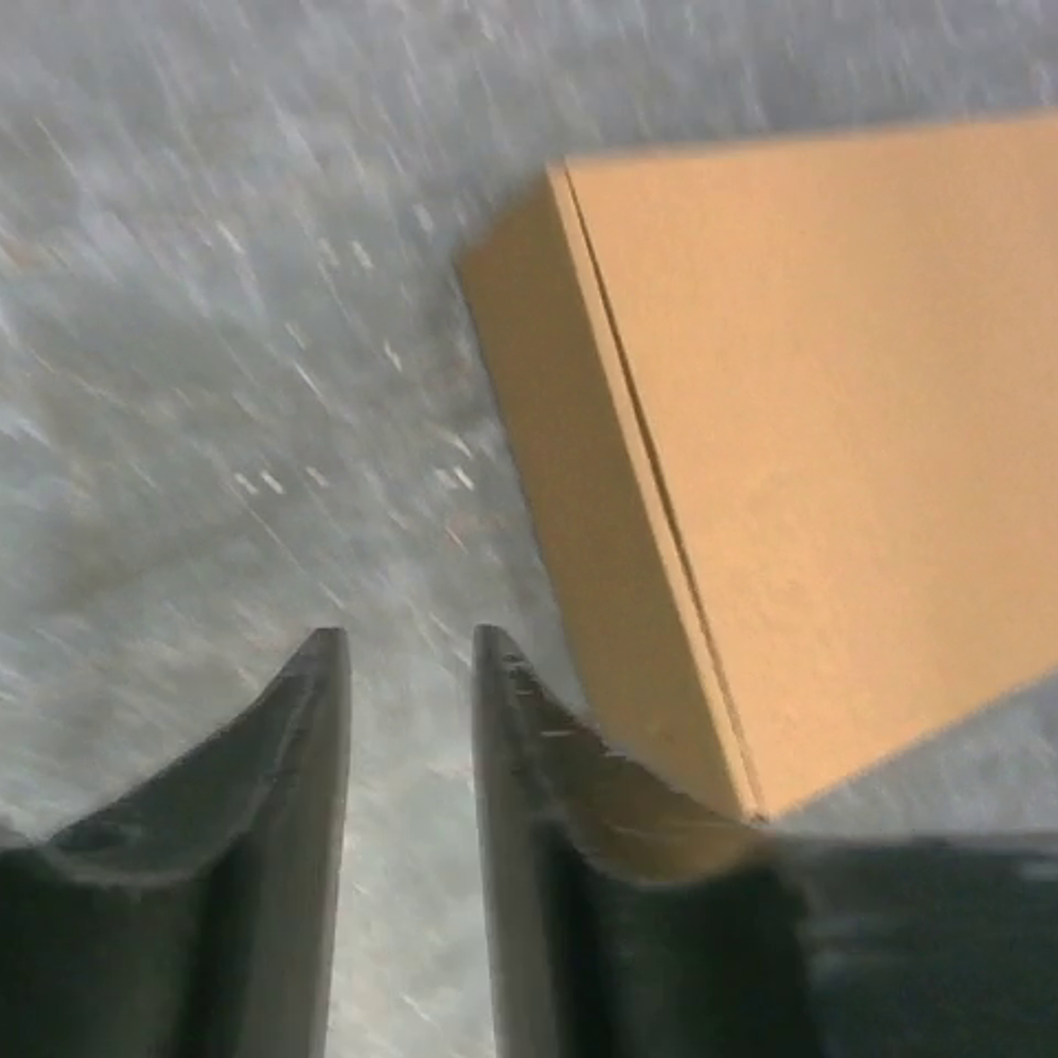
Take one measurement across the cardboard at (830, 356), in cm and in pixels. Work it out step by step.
Physical size ≈ 17.8 cm
Edges: (761, 144), (951, 722)
Size in the image = sqrt((951 - 761)^2 + (722 - 144)^2) = 608 px
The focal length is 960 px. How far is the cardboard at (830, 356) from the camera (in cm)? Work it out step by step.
Distance = focal length * physical size / size in the image = 960 * 17.8 / 608 = 28.1 cm
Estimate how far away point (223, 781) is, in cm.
8.9
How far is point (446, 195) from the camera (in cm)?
30.4
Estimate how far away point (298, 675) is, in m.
0.123
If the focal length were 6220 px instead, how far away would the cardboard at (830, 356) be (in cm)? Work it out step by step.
Distance = focal length * physical size / size in the image = 6220 * 17.8 / 608 = 182.1 cm
